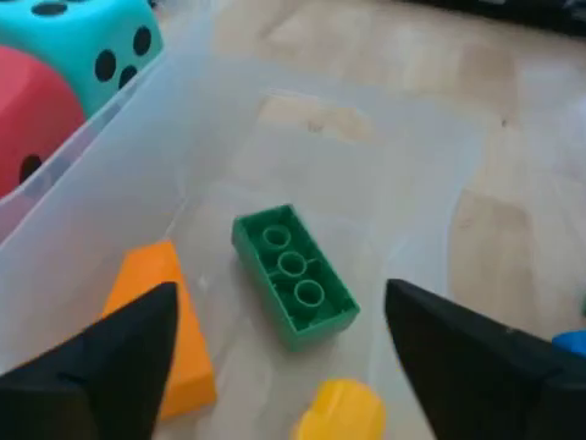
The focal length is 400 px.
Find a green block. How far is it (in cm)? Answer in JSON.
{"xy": [310, 306], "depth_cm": 16.8}
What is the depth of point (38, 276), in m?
0.146
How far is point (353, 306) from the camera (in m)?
0.167
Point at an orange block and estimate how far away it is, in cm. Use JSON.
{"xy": [150, 263], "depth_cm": 16.2}
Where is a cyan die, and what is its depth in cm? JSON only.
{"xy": [94, 37], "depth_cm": 19.5}
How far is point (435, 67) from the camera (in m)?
0.350
